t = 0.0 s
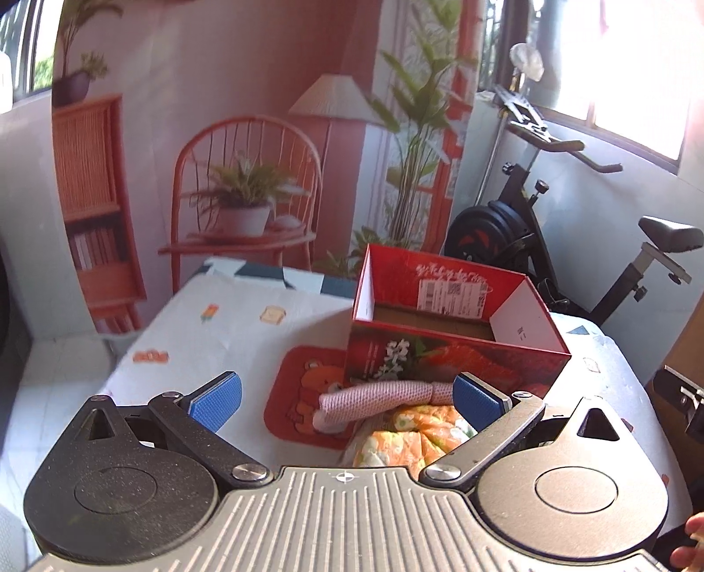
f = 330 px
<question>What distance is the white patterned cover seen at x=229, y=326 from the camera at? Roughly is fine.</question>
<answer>I'd say 541mm.</answer>
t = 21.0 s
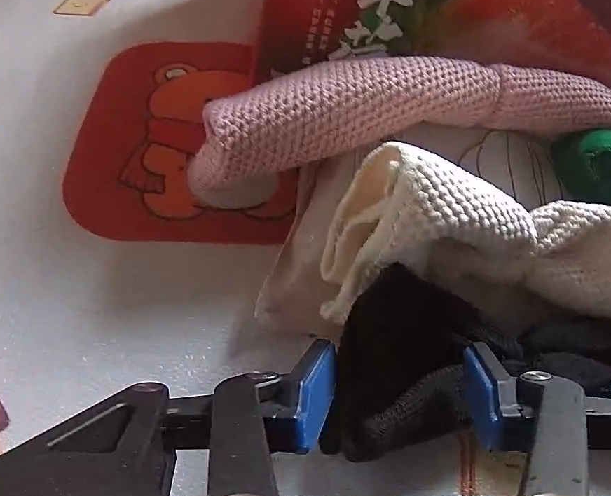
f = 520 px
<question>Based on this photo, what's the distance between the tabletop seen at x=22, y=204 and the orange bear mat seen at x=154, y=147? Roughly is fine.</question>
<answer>About 77mm.</answer>
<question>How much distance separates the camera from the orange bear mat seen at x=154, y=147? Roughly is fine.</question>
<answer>Its depth is about 268mm.</answer>
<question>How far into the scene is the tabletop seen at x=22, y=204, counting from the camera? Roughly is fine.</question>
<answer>The depth is 228mm.</answer>
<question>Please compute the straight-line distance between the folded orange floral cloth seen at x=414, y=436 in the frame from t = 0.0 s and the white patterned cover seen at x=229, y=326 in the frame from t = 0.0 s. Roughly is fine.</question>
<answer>Around 369mm, point to point.</answer>
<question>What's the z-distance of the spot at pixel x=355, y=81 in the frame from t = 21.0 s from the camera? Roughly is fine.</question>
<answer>Around 204mm.</answer>
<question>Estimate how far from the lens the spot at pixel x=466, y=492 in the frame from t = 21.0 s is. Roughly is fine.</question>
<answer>I'd say 172mm.</answer>
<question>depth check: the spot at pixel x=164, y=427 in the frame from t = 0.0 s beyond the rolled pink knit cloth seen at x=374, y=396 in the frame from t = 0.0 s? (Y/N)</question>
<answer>N</answer>
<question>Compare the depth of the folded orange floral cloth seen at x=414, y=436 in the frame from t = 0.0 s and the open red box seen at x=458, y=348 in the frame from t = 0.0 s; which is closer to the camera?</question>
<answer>the folded orange floral cloth</answer>
